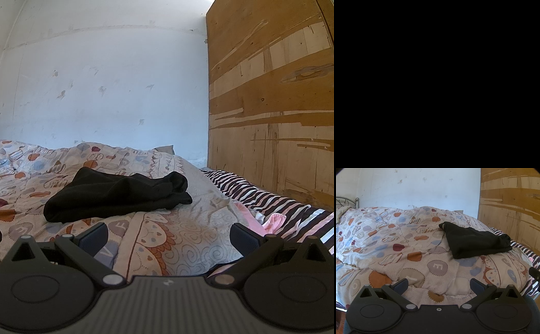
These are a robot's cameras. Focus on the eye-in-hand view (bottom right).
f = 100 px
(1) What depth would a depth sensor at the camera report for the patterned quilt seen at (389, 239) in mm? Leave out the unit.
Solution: 379
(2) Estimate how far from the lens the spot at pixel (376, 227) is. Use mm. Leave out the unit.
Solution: 481
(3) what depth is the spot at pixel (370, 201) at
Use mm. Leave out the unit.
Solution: 1189
